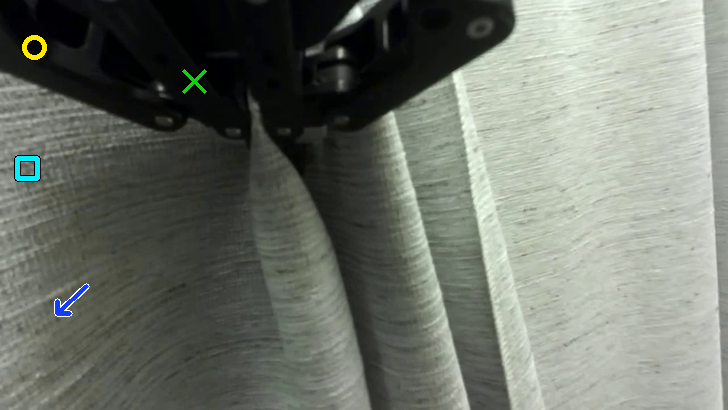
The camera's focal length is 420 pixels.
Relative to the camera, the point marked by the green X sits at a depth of 0.096 metres.
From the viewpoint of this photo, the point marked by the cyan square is 0.144 metres away.
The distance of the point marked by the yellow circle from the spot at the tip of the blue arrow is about 0.100 metres.
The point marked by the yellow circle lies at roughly 0.093 metres from the camera.
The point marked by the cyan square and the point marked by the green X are 0.092 metres apart.
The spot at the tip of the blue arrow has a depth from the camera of 0.150 metres.
